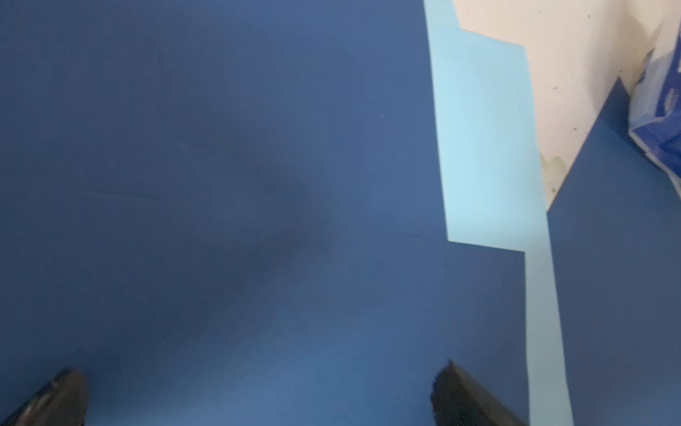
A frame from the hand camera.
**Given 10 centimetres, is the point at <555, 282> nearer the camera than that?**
no

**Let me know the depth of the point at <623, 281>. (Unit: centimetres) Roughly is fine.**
about 26 centimetres

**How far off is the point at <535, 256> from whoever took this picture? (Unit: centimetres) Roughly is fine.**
about 21 centimetres

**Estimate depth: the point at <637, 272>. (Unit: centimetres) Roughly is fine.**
about 27 centimetres

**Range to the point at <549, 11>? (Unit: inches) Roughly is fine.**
about 9 inches

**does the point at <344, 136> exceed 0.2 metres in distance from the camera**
no

